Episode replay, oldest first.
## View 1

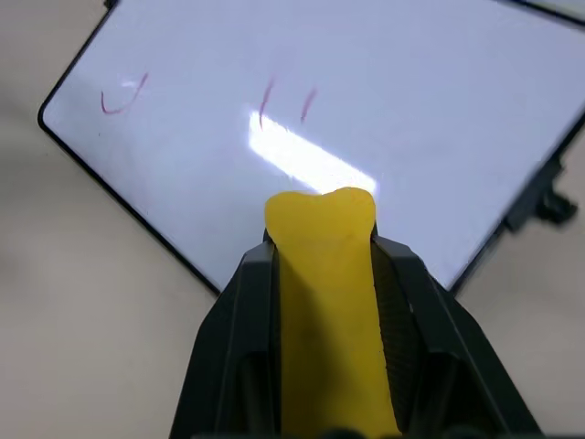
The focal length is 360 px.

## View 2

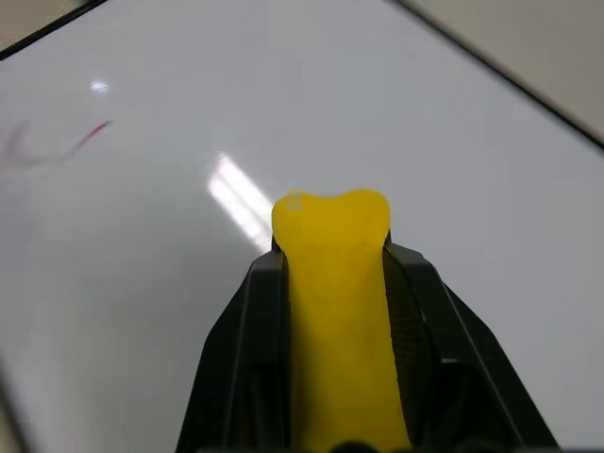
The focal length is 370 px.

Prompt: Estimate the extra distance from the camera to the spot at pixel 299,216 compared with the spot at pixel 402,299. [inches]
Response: 0.9 in

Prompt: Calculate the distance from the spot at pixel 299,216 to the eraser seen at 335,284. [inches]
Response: 0.8 in

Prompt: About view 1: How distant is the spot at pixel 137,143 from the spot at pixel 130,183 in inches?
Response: 1.0 in

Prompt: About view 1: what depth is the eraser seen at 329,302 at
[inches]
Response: 3.5 in

